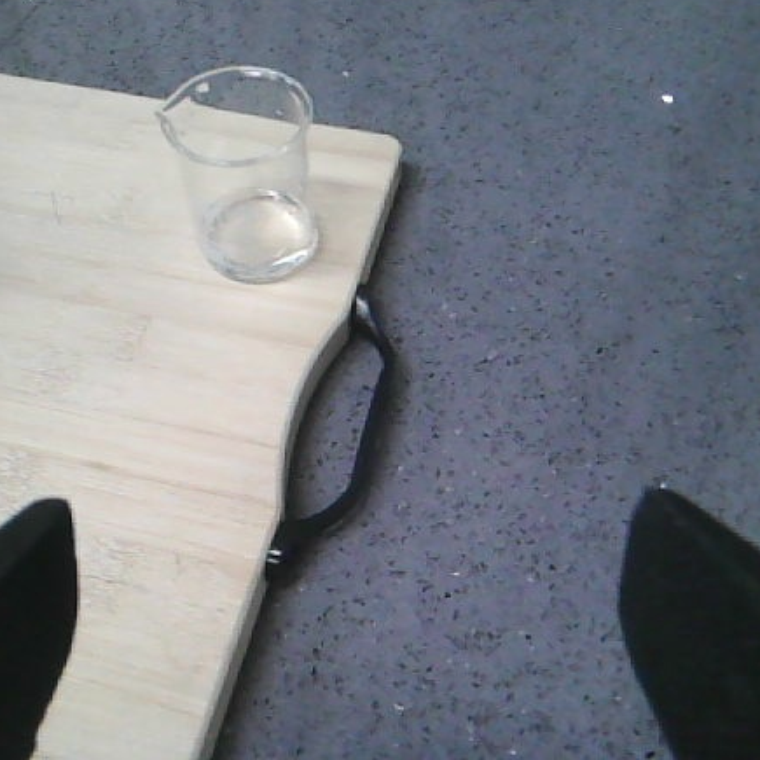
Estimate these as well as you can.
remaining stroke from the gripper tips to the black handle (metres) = 0.117
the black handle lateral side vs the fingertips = left
